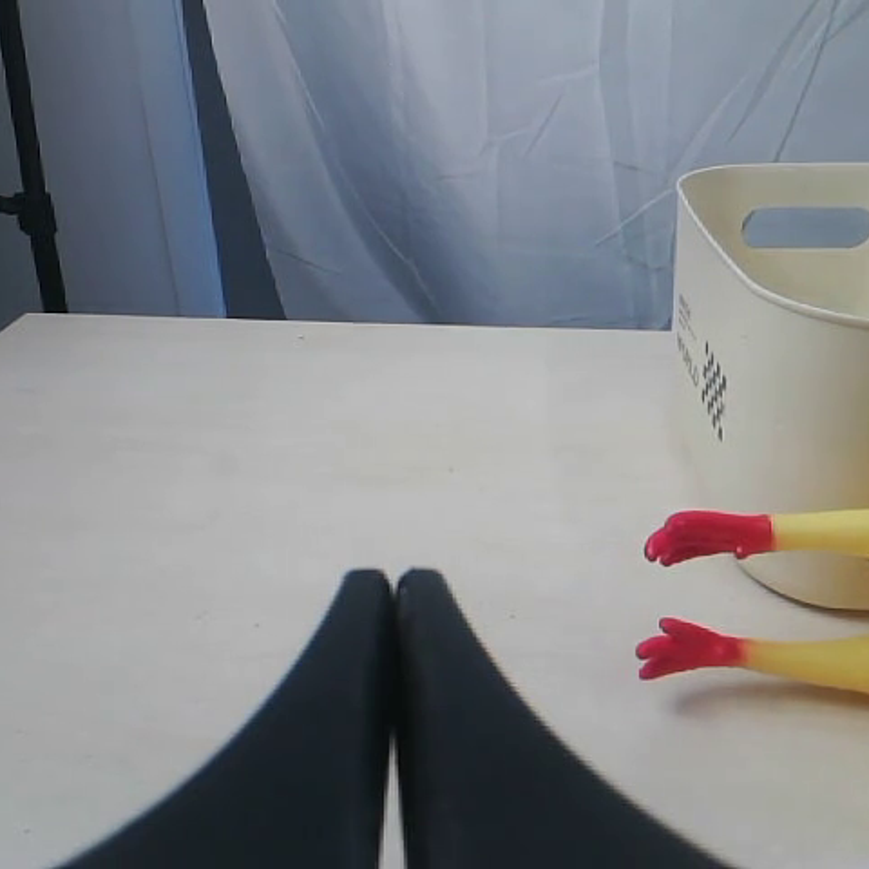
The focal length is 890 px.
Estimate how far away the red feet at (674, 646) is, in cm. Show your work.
True span ≈ 3.7 cm
Opposite edges: (638, 652), (731, 637)
Span in pixels = √((731 − 638)² + (652 − 637)²) = 94 px
Depth = focal length × true span ÷ span in pixels = 890 × 3.7 ÷ 94 = 35.0 cm
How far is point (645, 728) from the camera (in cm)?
34.8
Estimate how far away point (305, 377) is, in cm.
62.7
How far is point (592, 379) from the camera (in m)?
0.61
